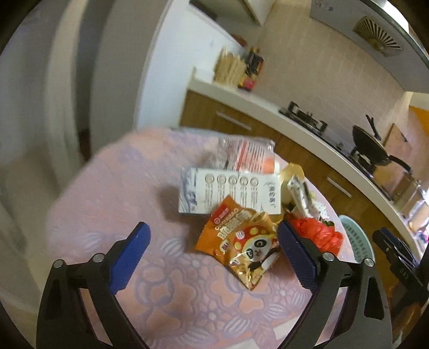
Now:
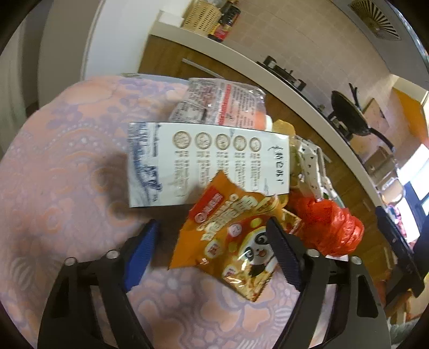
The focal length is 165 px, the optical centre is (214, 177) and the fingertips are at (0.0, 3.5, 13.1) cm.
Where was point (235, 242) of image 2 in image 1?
[240, 243]
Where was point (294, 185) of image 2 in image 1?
[290, 211]
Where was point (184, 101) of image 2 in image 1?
[214, 154]
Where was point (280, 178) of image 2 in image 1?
[273, 203]
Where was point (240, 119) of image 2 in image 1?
[252, 165]
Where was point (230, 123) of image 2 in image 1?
[245, 168]
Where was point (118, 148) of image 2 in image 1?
[169, 181]
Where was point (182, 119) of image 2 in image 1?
[212, 166]
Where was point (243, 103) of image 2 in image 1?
[255, 154]
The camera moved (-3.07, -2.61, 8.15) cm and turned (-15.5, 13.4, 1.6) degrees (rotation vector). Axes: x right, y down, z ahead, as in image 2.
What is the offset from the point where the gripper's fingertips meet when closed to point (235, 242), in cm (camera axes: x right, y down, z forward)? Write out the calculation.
Match in image 1: (240, 243)
Lens distortion: small
Without the rotation = (240, 243) rotated by (15.5, -13.4, -1.6) degrees = (202, 195)
Shift in y = 195 - 242 = -47 px
Pixels from centre = 195 - 177 = 18 px
Depth = (focal length × move down - pixels from centre × move ahead) / shift = (165 × (-2.61) - 18 × 8.15) / (-47) = (-430.65 - 146.7) / (-47) = -577.35 / (-47) = 12.3 cm
Right of the camera ≈ 1.7 cm
Down from the camera ≈ 5.2 cm
From the fingertips = (right, down, depth) - fingertips = (1.7, 5.2, 12.3) - (0.0, 3.5, 13.1) = (1.7, 1.7, -0.8) cm
Would closing now pinch that exact spot? maybe
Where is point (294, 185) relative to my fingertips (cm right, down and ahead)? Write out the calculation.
Match in image 1: (290, 211)
Lens distortion: small
Without the rotation = (290, 211) rotated by (15.5, -13.4, -1.6) degrees = (246, 163)
Shift in x = 246 - 294 = -48 px
Pixels from centre = 246 - 214 = 32 px
Depth = (focal length × move right - pixels from centre × move ahead) / shift = (165 × (-3.07) - 32 × 8.15) / (-48) = (-506.55 - 260.8) / (-48) = -767.35 / (-48) = 16.0 cm
Right of the camera ≈ 8.5 cm
Down from the camera ≈ 0.9 cm
From the fingertips = (right, down, depth) - fingertips = (8.5, 0.9, 16.0) - (0.0, 3.5, 13.1) = (8.5, -2.6, 2.9) cm
Would closing now pinch that exact spot? no
